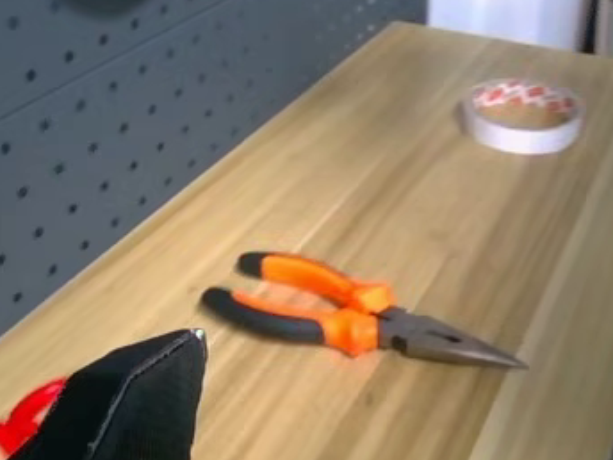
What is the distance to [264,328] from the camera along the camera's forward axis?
13.21 inches

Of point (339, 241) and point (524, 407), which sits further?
point (339, 241)

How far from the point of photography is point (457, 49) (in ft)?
1.997

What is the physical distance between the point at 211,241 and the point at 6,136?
0.392ft

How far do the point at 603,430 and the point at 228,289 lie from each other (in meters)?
0.196

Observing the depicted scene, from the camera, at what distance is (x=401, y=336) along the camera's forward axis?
0.326 metres

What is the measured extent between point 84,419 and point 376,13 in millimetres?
611

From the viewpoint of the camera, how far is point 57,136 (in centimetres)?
36.2

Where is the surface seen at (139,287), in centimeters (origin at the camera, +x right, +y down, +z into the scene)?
(-8.8, 3.1, 37.5)

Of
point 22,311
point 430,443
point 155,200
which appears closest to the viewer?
point 430,443

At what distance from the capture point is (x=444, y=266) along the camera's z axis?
1.234 ft

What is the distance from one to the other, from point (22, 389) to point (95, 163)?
12.8 cm

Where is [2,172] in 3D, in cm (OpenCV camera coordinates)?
(-14.2, -2.6, 33.9)

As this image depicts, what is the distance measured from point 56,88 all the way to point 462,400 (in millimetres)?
244

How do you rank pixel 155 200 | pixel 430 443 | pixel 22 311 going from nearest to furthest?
1. pixel 430 443
2. pixel 22 311
3. pixel 155 200

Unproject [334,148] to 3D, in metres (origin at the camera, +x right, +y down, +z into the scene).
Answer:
(0.019, -0.054, 0.484)

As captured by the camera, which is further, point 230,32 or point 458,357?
point 230,32

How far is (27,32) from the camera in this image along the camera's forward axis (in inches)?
13.13

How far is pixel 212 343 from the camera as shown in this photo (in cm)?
33.9

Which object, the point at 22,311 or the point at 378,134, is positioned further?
the point at 378,134

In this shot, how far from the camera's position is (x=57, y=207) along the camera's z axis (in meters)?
0.372

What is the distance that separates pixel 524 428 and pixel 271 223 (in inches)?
7.63

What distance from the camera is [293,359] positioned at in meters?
0.328
